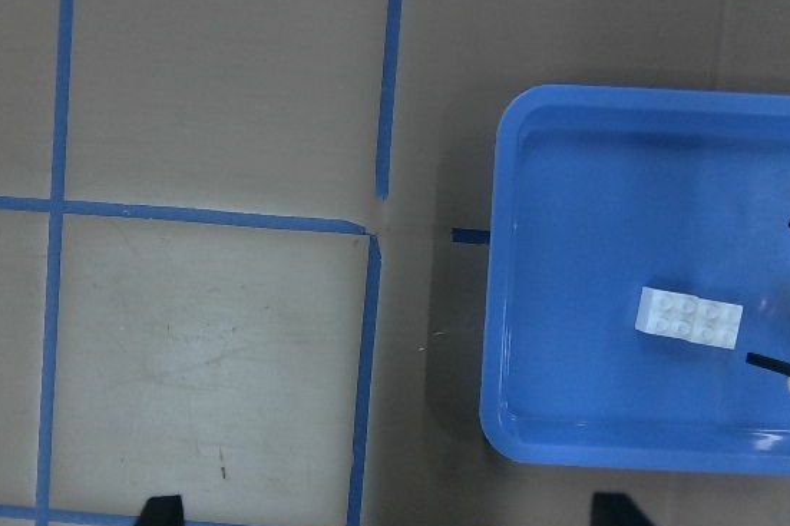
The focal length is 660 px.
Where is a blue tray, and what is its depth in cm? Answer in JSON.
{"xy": [630, 188], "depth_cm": 48.6}
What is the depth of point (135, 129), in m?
0.49
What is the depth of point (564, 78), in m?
0.48
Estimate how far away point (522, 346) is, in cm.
49.5
